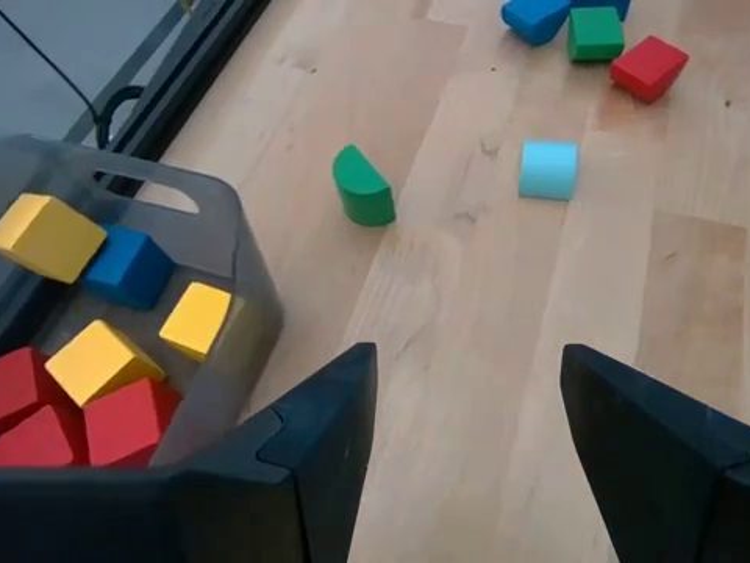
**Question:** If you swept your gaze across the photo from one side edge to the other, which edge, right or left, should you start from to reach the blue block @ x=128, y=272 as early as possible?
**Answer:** left

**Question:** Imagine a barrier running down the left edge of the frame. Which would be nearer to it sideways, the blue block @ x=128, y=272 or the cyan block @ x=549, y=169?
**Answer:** the blue block

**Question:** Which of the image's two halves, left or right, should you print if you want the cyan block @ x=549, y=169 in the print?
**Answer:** right

